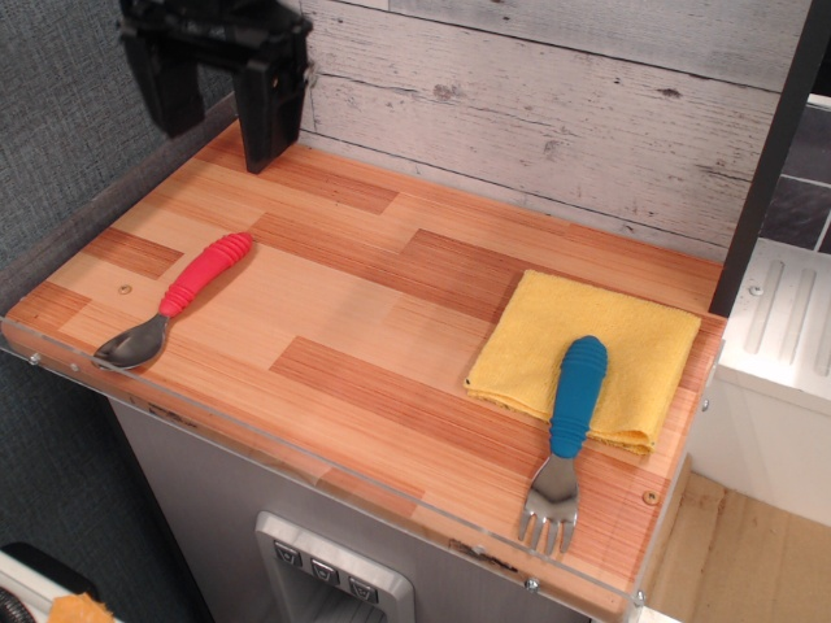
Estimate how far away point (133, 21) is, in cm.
35.0
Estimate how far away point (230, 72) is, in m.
0.344
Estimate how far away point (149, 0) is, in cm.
33.4
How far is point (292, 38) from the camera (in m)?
0.320
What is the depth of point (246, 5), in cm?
33.0
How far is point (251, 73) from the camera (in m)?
0.326
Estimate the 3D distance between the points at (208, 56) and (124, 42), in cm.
4.0
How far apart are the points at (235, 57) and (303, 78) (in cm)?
3.4
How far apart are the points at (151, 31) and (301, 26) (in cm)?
8.1
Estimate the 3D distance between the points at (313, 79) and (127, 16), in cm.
9.5
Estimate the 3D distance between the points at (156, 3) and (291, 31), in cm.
6.5
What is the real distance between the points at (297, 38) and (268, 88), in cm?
2.4
